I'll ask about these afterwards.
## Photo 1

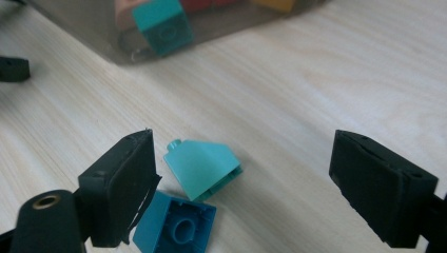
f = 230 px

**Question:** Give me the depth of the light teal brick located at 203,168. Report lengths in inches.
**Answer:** 4.7 inches.

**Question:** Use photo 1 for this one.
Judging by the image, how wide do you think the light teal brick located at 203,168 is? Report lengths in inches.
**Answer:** 1.2 inches.

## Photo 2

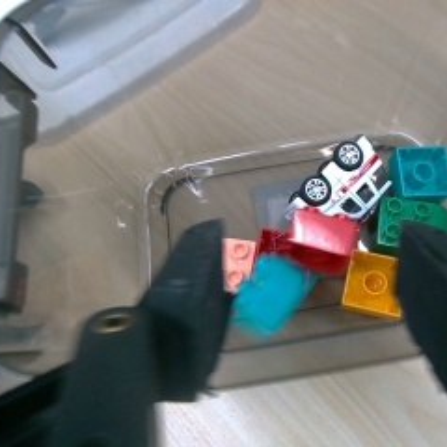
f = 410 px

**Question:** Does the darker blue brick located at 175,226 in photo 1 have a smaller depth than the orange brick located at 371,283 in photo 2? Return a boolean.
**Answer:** True

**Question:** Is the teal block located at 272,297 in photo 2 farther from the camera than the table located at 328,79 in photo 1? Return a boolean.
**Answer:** True

